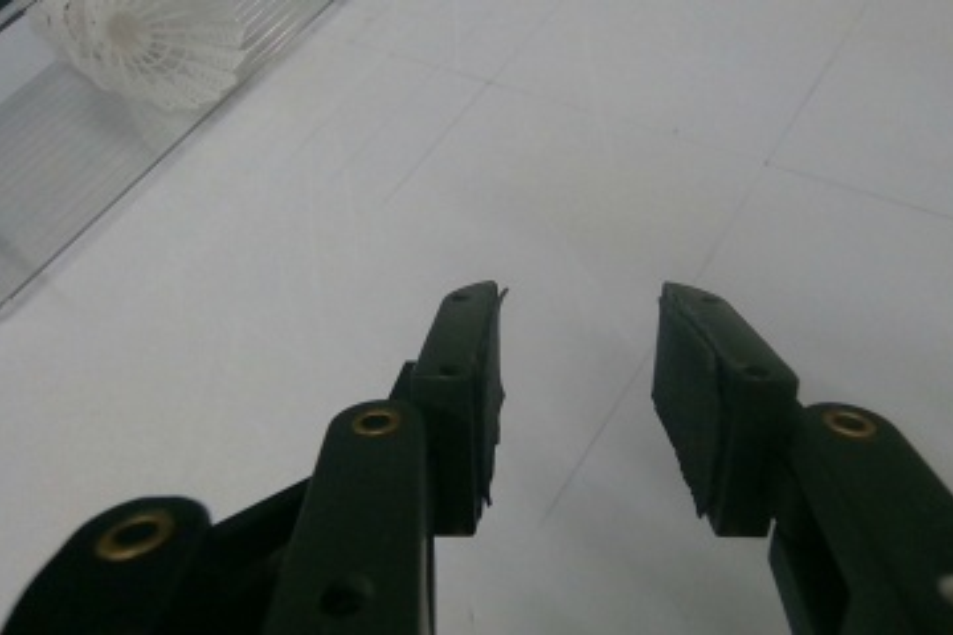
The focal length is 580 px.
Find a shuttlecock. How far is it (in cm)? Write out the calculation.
Location: (152, 43)
Opposite edges: (67, 56), (244, 56)
Size in the image = 244 - 67 = 177 px
Physical size ≈ 9.5 cm
Distance from the camera = focal length × physical size / size in the image = 580 × 9.5 / 177 = 31.1 cm
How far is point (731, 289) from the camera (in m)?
0.17
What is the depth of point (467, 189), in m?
0.22
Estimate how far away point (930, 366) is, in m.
0.15
